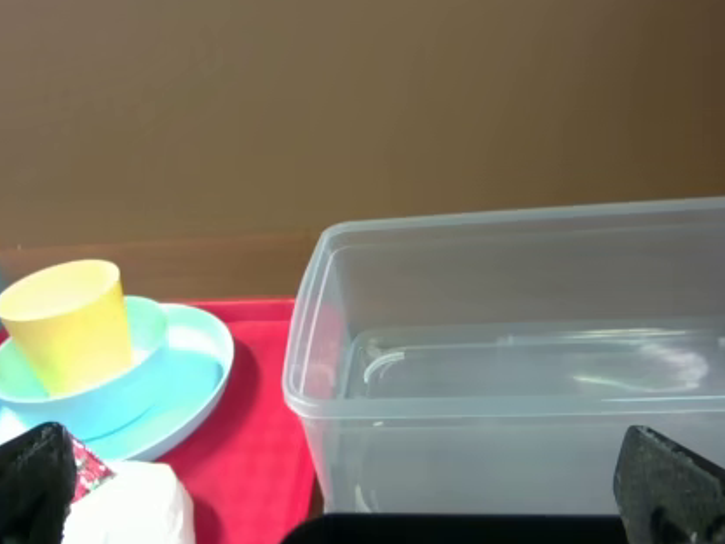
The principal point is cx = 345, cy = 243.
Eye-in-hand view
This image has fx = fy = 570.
I'm trying to figure out where the yellow cup is compared to the tips of the gripper fingers. Can you give me x, y, z in mm? The axes follow the camera: x forward, y left, z up.
256, 176, -5
